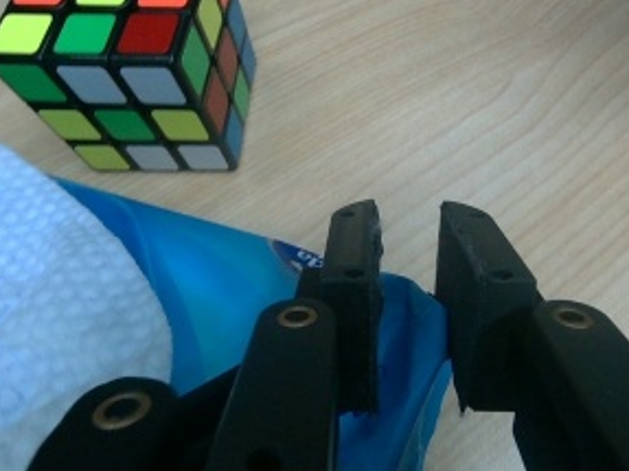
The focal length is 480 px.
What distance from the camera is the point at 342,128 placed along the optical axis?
182mm

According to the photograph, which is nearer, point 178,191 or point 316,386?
point 316,386

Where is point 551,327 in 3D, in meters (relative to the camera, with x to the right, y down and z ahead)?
(0.034, 0.013, 0.066)

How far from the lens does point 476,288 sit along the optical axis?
7.5cm

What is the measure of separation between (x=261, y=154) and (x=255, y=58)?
0.04 metres

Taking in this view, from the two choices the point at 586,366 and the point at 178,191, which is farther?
the point at 178,191

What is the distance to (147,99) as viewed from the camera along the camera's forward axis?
145 millimetres

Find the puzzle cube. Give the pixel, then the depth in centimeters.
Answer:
[130,64], 13.3 centimeters

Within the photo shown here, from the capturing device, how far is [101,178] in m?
0.19

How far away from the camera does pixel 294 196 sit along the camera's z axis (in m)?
0.17

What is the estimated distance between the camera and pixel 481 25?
0.20 metres

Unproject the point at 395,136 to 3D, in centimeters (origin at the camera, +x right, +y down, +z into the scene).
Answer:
(3.1, -3.7, 17.7)

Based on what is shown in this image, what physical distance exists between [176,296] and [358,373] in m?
0.07

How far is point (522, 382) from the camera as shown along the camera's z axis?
0.240 feet

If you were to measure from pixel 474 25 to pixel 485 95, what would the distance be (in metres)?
0.04

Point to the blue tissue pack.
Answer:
[218,281]

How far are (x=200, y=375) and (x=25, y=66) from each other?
0.10m

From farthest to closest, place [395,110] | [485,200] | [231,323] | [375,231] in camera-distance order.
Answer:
[395,110]
[485,200]
[231,323]
[375,231]

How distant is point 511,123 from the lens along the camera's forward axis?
17.3 cm

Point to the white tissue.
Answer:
(9, 270)
